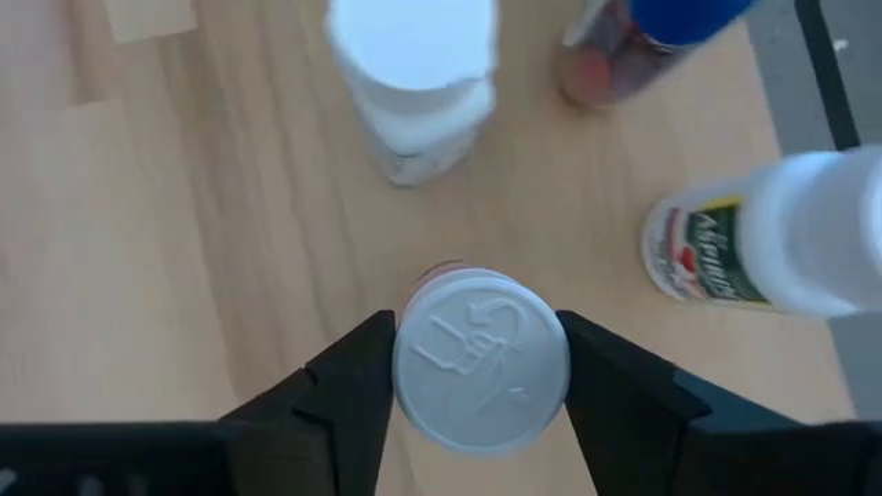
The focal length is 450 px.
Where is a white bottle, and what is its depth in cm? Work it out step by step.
Pixel: (764, 241)
Endpoints: (762, 170), (762, 307)
Size in pixels = 307 - 170 = 137 px
Real size ≈ 4.4 cm
Distance from the camera = focal length * real size / size in pixels = 450 * 4.4 / 137 = 14.5 cm
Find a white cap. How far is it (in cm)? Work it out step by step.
Pixel: (483, 350)
Endpoints: (401, 324), (561, 404)
Size in pixels = sqrt((561 - 401)^2 + (404 - 324)^2) = 179 px
Real size ≈ 3.7 cm
Distance from the camera = focal length * real size / size in pixels = 450 * 3.7 / 179 = 9.3 cm
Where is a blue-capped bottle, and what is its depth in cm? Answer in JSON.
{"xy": [631, 36], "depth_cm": 13.9}
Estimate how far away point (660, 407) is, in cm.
6.5
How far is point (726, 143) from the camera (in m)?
0.202
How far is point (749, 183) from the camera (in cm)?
14.4
